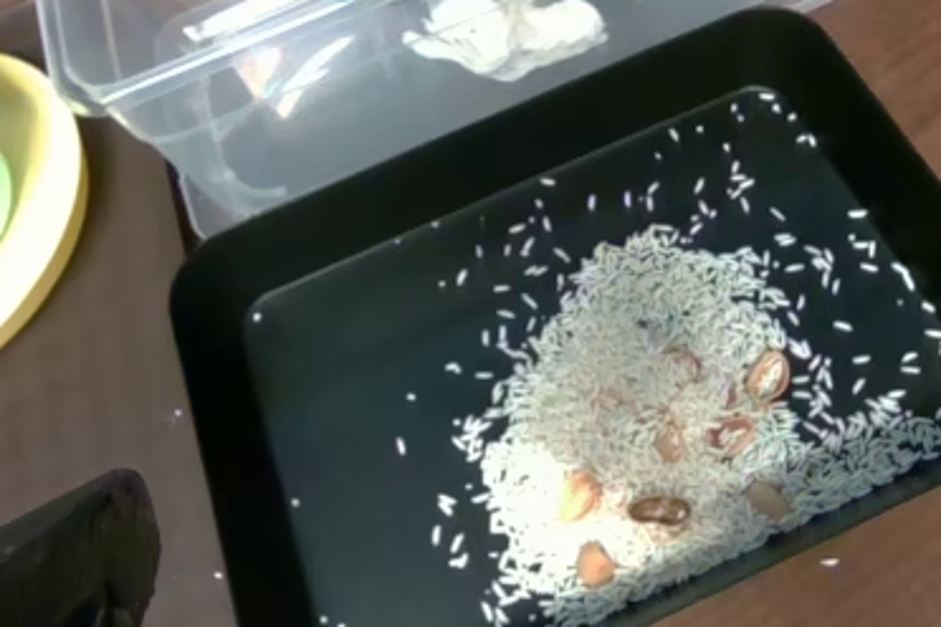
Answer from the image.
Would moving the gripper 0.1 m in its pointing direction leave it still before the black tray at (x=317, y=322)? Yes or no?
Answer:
yes
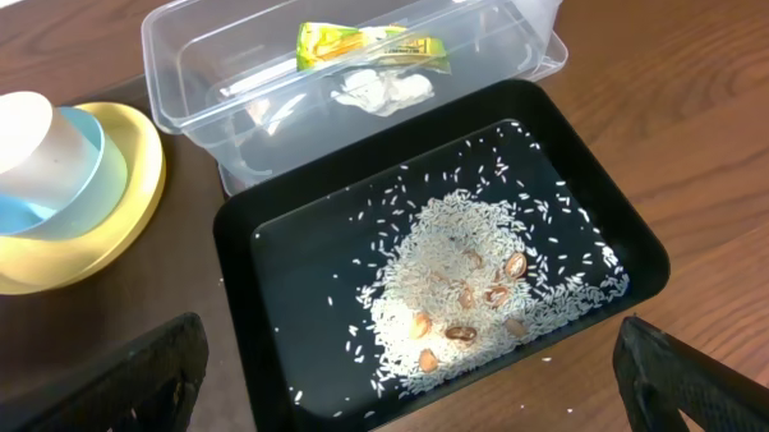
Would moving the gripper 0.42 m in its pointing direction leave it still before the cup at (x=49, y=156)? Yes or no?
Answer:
no
